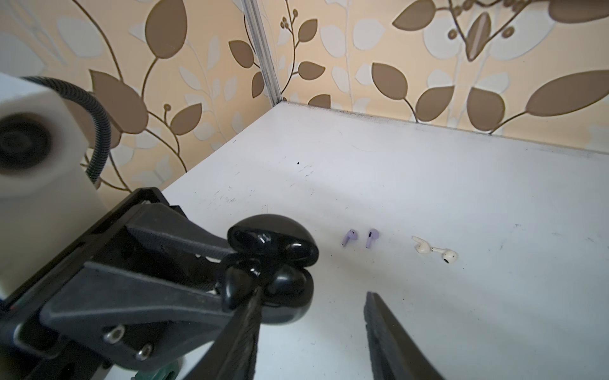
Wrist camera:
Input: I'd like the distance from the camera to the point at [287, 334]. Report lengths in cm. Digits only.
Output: 28.0
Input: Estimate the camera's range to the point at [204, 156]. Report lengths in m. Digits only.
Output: 0.686
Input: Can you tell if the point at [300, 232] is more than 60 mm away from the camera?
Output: Yes.
